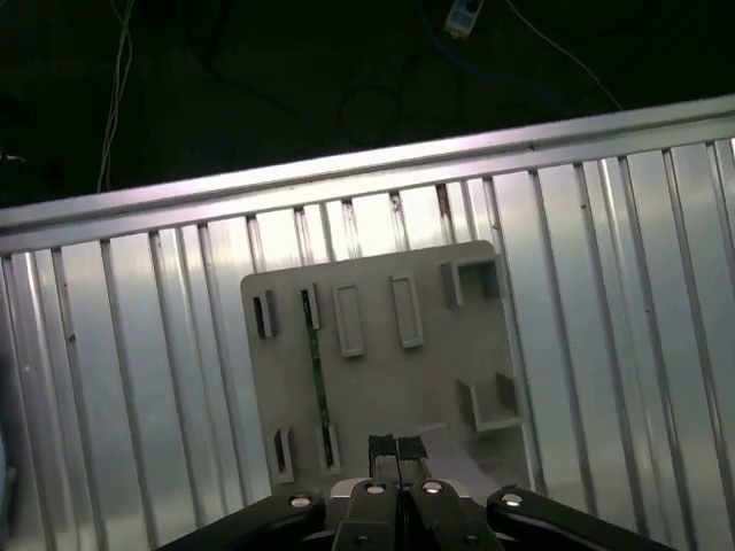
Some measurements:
Operator: How far would I have to move to get from the point at 409,387 to the point at 186,127 in a straight line (mm)?
Robot: Roughly 1088 mm in a straight line.
Operator: What distance is there between the point at 270,71 and the point at 122,78 (mm)?
Robot: Around 394 mm, point to point.
Operator: For this image, determine the depth of the point at 409,387. Use mm.
Robot: Close to 366 mm.
Operator: How far from the camera would you say the point at 186,127 is (mm)?
Robot: I'd estimate 1191 mm.
